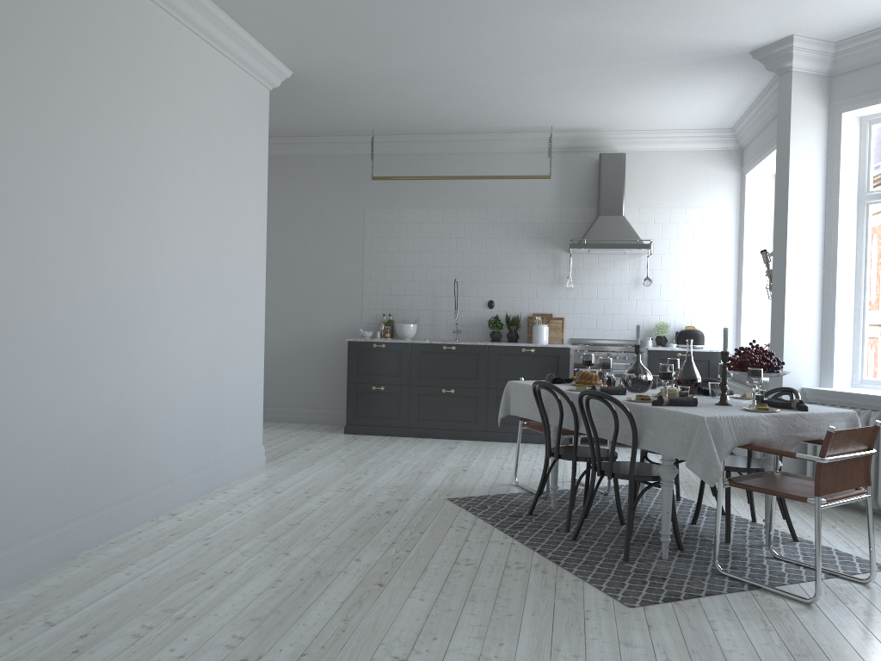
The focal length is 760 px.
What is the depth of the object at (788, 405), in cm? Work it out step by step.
Edge pixels: (764, 401), (807, 405)
Actual span ~ 23.5 cm
Apparent span = sqrt((807 - 764)**2 + (405 - 401)**2) = 43 px
Depth = focal length * actual span / apparent span = 760 * 23.5 / 43 = 415.3 cm
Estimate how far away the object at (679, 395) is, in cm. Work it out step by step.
Edge pixels: (654, 396), (696, 396)
Actual span ~ 25.3 cm
Apparent span = 696 - 654 = 42 px
Depth = focal length * actual span / apparent span = 760 * 25.3 / 42 = 457.8 cm
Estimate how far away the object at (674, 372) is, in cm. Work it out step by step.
Edge pixels: (673, 357), (673, 386)
Actual span ~ 19.5 cm
Apparent span = 386 - 357 = 29 px
Depth = focal length * actual span / apparent span = 760 * 19.5 / 29 = 511.0 cm
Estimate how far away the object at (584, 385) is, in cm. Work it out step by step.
Edge pixels: (571, 386), (602, 385)
Actual span ~ 21.6 cm
Apparent span = sqrt((602 - 571)**2 + (386 - 385)**2) = 31 px
Depth = focal length * actual span / apparent span = 760 * 21.6 / 31 = 529.5 cm
